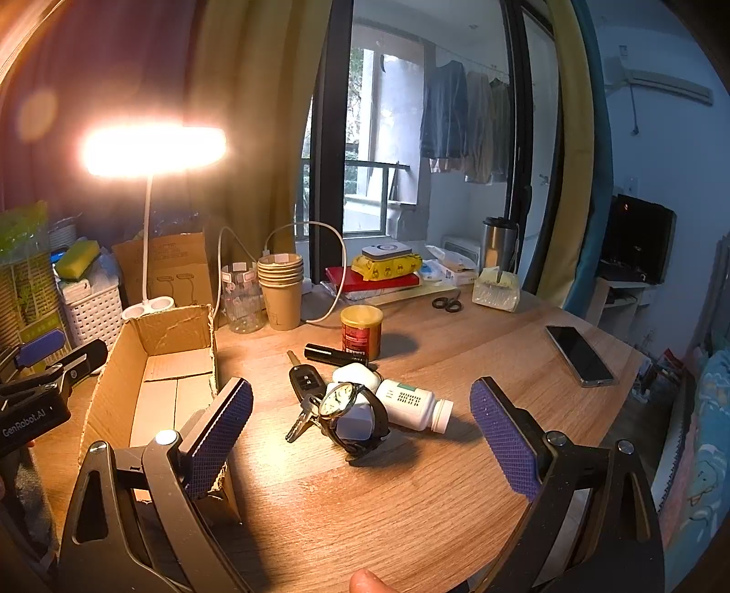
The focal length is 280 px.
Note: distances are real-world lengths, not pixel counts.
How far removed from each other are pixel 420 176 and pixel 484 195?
0.611m

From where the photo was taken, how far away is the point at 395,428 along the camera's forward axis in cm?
27.1

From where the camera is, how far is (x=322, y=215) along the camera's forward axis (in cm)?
67.6

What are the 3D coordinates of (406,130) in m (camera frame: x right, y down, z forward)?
(0.416, -1.513, 2.190)

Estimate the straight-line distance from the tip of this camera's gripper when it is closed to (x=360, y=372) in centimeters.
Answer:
20.5

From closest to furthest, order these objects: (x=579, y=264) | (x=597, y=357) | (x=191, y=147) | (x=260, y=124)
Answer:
(x=191, y=147) < (x=597, y=357) < (x=260, y=124) < (x=579, y=264)

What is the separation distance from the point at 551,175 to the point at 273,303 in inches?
47.40

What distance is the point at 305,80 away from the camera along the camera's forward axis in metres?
0.406

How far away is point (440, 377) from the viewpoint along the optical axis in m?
0.349

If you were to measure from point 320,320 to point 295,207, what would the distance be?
0.795ft

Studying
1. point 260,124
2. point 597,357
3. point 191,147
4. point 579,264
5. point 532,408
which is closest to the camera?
point 191,147

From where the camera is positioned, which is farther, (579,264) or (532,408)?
(579,264)

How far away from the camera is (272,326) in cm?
45.4

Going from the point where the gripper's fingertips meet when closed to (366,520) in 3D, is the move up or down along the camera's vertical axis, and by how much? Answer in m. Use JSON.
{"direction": "down", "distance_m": 0.141}

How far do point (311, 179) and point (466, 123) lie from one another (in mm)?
1197

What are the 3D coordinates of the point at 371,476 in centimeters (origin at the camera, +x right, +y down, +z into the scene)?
(1.0, 15.9, 21.6)

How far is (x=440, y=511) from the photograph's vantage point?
0.178 metres

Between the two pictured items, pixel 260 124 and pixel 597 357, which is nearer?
pixel 597 357

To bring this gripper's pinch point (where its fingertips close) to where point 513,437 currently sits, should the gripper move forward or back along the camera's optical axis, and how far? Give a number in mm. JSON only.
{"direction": "back", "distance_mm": 58}

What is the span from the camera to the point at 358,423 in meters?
0.241

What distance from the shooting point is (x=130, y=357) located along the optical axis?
0.258m

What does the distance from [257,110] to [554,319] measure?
0.718 metres

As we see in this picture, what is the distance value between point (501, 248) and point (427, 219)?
1.963 meters

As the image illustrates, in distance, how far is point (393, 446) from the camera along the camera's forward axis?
0.819ft

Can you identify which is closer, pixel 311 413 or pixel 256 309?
pixel 311 413

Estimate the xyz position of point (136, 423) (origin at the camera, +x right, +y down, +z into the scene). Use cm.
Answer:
(-25.3, 14.1, 21.9)

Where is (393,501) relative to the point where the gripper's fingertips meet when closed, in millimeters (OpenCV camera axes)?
(26, 134, 62)
